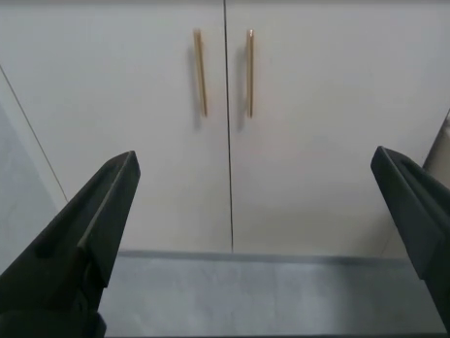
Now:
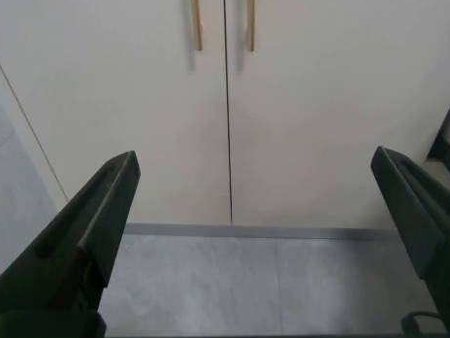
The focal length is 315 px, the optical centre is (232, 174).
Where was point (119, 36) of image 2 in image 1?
[135, 101]
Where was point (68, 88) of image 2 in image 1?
[87, 140]
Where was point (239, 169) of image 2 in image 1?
[239, 207]
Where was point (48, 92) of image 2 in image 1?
[70, 143]
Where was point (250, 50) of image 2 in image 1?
[250, 116]
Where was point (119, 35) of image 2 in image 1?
[135, 100]
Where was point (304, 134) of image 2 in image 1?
[297, 180]
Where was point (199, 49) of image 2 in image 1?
[204, 114]
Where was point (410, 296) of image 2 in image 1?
[396, 320]
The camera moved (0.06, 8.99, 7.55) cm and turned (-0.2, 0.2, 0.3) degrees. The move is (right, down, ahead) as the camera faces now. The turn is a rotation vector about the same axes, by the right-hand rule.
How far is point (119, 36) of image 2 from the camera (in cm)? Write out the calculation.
Same point in image 1: (135, 101)
Lens distortion: small
Corrected for the turn = (135, 101) rotated by (0.2, -0.2, -0.3) degrees = (133, 100)
Disparity in y = 100 - 36 = 64 px
Pixels from centre = 100 - 174 = -74 px
Depth = (focal length * move down - pixels from centre * move ahead) / disparity = (315 * 8.99 - (-74) * 7.55) / 64 = (2831.85 - (-558.7)) / 64 = 3390.55 / 64 = 53.0 cm
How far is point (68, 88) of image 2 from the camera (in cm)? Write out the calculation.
Same point in image 1: (87, 140)
Lens distortion: small
Corrected for the turn = (87, 140) rotated by (0.2, -0.2, -0.3) degrees = (85, 140)
Disparity in y = 140 - 88 = 52 px
Pixels from centre = 140 - 174 = -34 px
Depth = (focal length * move down - pixels from centre * move ahead) / disparity = (315 * 8.99 - (-34) * 7.55) / 52 = (2831.85 - (-256.7)) / 52 = 3088.55 / 52 = 59.4 cm
